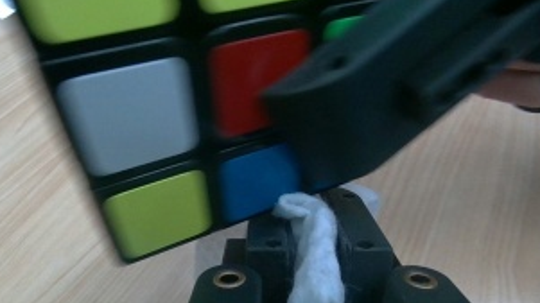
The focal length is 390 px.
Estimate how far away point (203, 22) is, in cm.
4.1
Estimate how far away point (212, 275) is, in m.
0.086
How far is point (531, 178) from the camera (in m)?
0.234
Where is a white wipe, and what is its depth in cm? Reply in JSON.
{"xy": [313, 287], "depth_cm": 8.7}
